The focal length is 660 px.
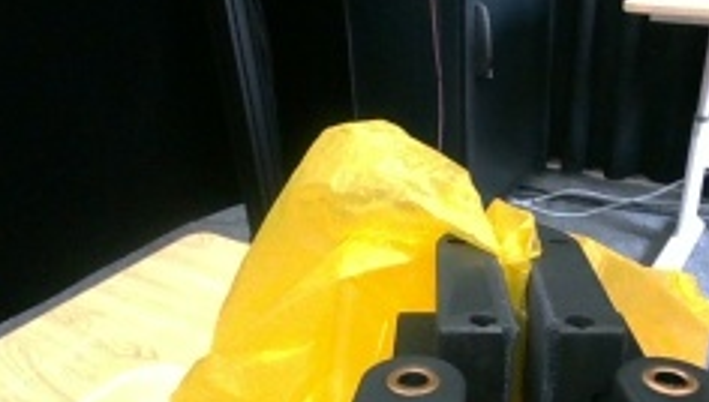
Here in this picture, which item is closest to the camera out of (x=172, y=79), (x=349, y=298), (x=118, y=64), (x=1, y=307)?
(x=349, y=298)

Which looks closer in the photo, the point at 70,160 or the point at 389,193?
the point at 389,193

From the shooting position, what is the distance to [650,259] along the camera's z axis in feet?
5.790

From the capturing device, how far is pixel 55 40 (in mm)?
1467

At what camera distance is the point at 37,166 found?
1.484 meters

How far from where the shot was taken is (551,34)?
6.916 feet

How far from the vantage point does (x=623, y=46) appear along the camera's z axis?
200.9 centimetres

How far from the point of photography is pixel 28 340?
2.162 feet

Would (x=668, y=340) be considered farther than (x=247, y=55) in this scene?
No

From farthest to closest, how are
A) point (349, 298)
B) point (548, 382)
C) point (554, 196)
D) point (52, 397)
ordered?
point (554, 196) > point (52, 397) > point (349, 298) > point (548, 382)

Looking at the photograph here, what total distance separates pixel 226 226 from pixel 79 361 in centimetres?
127.8

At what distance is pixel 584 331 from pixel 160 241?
1.782 m

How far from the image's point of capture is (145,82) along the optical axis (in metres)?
1.657

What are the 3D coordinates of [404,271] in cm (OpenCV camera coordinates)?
(0.9, 1.2, 11.4)

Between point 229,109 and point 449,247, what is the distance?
65.37 inches

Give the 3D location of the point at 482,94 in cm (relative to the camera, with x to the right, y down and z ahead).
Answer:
(34.6, -28.5, 174.7)

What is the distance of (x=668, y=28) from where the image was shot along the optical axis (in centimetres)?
192.0

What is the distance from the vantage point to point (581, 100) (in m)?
2.170

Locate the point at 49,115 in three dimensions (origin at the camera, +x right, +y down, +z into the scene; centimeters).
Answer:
(-63.8, -17.8, 148.8)

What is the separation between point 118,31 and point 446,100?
0.775 m

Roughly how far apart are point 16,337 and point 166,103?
3.698 ft

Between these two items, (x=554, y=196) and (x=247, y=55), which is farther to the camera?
(x=554, y=196)

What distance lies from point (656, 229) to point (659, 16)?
31.91 inches
